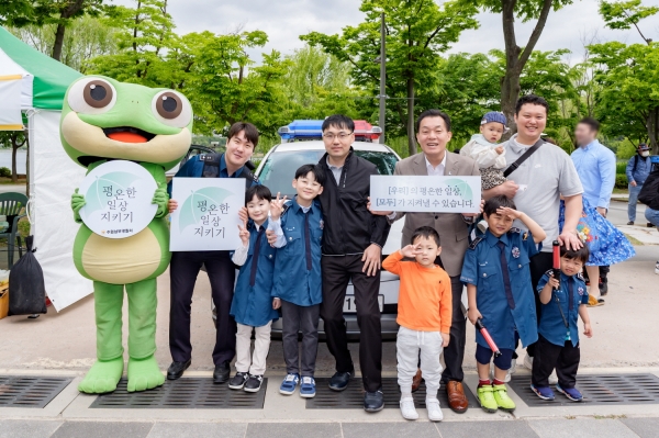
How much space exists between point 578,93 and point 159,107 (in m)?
26.3

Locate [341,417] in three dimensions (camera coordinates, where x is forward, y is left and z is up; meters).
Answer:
(3.15, -0.08, -1.30)

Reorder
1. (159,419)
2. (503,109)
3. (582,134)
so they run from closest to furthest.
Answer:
(159,419)
(582,134)
(503,109)

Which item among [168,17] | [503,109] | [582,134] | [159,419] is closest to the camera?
[159,419]

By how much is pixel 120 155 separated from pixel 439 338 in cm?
249

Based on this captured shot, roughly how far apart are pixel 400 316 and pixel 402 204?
74cm

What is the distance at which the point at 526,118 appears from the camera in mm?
3316

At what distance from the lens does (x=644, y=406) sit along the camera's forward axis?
3334 millimetres

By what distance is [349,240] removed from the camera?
129 inches

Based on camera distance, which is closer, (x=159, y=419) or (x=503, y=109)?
(x=159, y=419)

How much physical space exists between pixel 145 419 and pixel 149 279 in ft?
3.21

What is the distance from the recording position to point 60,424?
3051 mm

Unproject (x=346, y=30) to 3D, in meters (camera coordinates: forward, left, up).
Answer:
(19.88, -0.70, 7.82)

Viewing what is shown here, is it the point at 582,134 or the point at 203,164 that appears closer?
the point at 203,164

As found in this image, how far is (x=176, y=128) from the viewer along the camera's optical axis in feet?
11.4

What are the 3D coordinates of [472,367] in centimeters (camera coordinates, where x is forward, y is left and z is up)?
(399, -119, -123)

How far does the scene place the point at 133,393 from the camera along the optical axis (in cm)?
346

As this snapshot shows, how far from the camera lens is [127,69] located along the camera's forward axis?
17828 mm

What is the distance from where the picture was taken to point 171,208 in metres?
3.43

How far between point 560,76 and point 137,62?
62.2ft

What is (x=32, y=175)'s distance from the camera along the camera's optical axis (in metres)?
5.12

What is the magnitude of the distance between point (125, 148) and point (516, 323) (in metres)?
2.90

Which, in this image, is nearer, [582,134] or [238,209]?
[238,209]
